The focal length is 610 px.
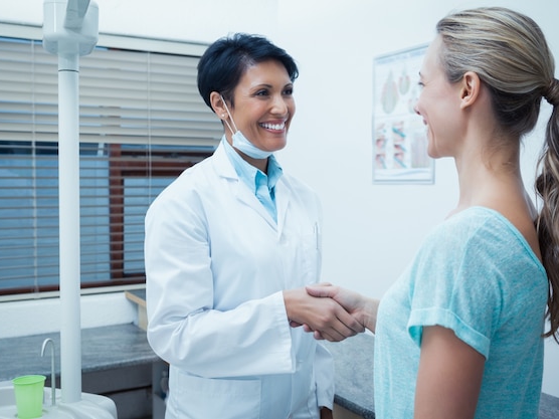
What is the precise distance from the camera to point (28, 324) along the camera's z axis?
108 inches

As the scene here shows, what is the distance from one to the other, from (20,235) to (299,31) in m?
1.67

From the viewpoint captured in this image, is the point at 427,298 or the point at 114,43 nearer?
the point at 427,298

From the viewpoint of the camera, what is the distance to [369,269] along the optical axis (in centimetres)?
260

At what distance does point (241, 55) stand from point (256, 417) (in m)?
0.94

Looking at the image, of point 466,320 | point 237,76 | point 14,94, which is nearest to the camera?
point 466,320

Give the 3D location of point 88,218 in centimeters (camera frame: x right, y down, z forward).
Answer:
(-92, 4, 293)

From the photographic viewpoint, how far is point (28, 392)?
148 cm

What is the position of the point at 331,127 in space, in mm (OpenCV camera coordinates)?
(243, -387, 2840)

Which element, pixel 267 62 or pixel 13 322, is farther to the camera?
pixel 13 322

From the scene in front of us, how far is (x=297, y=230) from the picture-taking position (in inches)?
64.4

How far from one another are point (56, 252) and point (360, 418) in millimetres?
1656

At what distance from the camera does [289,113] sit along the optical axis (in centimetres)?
170

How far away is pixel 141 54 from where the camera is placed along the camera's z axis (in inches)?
117

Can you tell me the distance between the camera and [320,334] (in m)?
1.42

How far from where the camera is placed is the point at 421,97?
3.13 ft

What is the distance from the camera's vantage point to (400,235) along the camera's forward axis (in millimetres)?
2414

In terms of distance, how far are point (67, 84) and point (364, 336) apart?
1626 mm

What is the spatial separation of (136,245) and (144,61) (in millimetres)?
915

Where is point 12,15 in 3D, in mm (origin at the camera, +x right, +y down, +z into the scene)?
(-1154, -839, 2629)

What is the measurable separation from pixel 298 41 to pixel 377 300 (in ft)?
6.44

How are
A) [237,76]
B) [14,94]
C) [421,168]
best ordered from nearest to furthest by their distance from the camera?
[237,76]
[421,168]
[14,94]

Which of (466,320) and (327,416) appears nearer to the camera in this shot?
(466,320)
